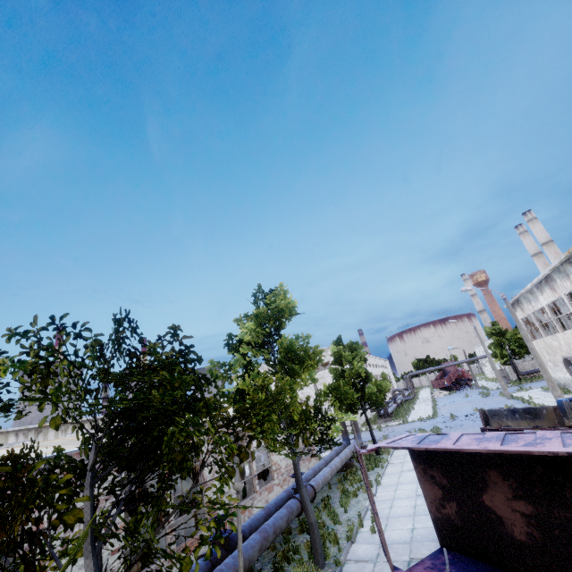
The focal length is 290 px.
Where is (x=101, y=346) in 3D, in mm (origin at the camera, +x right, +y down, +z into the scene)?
(-3111, 1017, 4820)

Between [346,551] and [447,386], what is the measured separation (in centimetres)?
5784

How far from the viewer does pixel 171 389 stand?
4.96 metres

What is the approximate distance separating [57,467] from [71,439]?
8127 mm

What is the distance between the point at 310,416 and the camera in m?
9.56

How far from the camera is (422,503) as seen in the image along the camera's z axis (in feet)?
38.8

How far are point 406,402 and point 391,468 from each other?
44.6m

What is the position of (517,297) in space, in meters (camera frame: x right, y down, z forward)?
(24.51, 1.18, 30.22)

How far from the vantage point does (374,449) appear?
28.1 ft

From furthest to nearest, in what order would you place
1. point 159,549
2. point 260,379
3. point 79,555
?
1. point 260,379
2. point 79,555
3. point 159,549

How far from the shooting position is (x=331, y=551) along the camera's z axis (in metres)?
9.84

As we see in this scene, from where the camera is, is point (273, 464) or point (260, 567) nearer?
point (260, 567)

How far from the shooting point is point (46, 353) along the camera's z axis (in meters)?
4.75

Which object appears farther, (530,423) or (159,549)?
(530,423)

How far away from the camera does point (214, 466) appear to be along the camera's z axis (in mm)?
12883

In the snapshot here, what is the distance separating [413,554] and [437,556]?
0.78 m

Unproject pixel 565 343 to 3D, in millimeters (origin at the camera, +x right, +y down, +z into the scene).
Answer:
(24445, 5045, 25031)

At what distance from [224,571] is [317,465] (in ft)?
34.4

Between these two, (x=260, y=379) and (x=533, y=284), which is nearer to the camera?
(x=260, y=379)

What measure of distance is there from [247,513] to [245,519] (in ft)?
0.86

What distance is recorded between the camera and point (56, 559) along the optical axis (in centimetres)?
462

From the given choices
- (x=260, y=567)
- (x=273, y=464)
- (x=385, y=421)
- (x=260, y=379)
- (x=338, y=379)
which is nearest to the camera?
(x=260, y=379)

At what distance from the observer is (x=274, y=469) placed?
16781 mm
